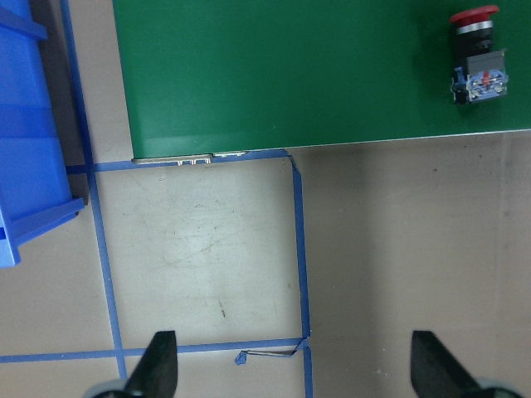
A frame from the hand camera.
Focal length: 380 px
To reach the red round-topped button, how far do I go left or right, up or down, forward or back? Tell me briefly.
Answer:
Approximately 0.167 m to the right, 0.196 m up and 0.191 m forward.
